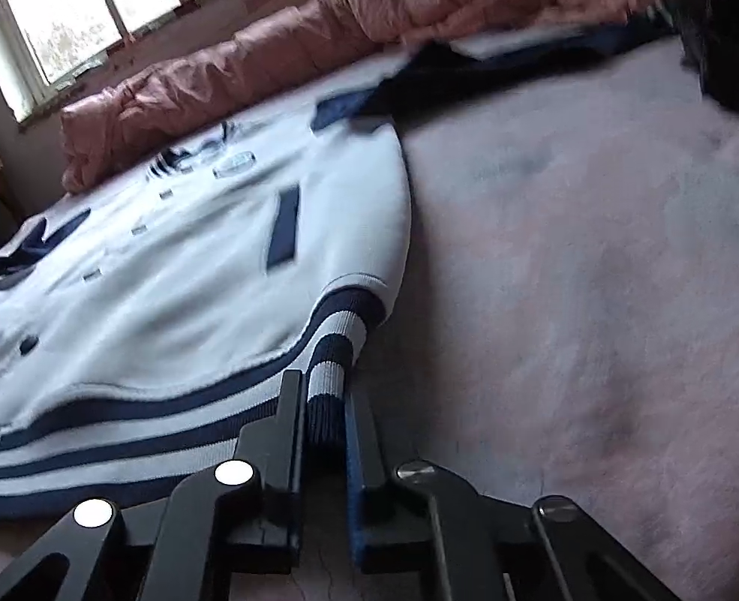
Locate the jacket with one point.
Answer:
[173,283]

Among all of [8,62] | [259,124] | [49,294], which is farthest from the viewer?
[8,62]

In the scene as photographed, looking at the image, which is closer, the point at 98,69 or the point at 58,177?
the point at 98,69

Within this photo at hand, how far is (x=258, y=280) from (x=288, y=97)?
86.7 centimetres

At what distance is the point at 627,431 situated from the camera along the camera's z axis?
0.109 metres

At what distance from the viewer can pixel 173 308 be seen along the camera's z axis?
23.4cm

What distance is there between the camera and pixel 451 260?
200mm

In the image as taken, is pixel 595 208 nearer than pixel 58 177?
Yes

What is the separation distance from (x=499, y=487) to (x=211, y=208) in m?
0.376

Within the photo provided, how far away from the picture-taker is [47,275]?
47.6 cm

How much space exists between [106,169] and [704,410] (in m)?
1.333

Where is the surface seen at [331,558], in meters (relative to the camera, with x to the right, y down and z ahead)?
(-0.009, 0.071, 0.113)

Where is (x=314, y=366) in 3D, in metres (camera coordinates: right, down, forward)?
(-0.015, 0.018, 0.127)

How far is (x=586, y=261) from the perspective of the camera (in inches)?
6.49

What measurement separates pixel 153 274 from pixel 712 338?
0.331 meters

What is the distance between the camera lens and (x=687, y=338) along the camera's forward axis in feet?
0.392

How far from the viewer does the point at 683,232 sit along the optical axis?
0.497ft

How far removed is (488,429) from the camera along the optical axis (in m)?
0.126
